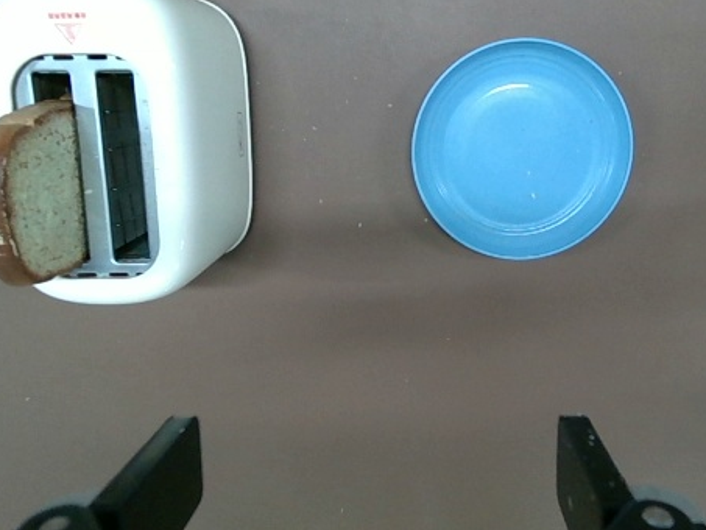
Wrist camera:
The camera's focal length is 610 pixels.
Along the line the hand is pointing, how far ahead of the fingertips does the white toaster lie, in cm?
24.5 centimetres more.
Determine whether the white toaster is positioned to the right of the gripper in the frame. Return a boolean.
false
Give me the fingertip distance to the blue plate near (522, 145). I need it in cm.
About 41.8 centimetres from the blue plate.
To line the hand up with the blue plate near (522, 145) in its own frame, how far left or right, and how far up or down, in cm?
Shift 10.4 centimetres to the right and 7.7 centimetres up.
